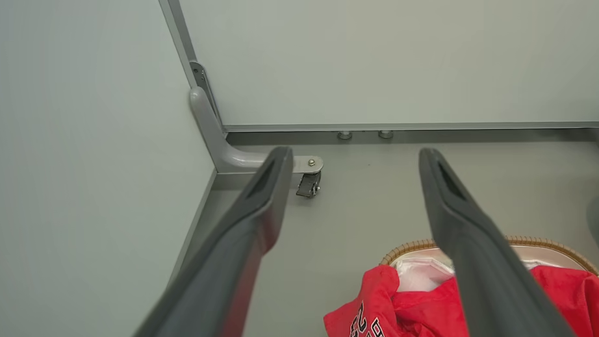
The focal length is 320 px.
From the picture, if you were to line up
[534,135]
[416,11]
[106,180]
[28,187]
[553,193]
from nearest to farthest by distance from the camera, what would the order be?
[28,187]
[106,180]
[416,11]
[553,193]
[534,135]

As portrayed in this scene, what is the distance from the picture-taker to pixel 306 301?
0.537 metres

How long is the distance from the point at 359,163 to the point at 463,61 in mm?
314

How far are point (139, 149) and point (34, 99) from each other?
0.147m

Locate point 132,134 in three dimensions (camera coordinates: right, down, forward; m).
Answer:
(-0.195, -0.041, 0.403)

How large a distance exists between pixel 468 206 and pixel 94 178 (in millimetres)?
368

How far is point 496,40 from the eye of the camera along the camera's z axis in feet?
1.771

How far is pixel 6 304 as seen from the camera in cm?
26.3

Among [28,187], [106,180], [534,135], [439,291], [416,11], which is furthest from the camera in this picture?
[534,135]

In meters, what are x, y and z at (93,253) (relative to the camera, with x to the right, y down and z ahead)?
(-0.203, 0.084, 0.350)

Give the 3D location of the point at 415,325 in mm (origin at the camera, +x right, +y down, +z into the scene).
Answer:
(136, 185, 371)

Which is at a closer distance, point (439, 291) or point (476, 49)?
point (439, 291)

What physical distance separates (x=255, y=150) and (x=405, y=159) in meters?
0.361

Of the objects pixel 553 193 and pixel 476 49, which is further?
pixel 553 193

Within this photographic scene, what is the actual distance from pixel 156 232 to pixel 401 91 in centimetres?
50.4

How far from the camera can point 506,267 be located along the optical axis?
62 millimetres

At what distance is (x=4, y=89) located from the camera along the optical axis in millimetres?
252

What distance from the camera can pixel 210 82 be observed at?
0.664m

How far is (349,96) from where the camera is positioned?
2.158 ft

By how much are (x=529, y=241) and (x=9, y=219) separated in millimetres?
550

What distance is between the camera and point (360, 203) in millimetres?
655

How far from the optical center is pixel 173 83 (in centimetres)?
49.0
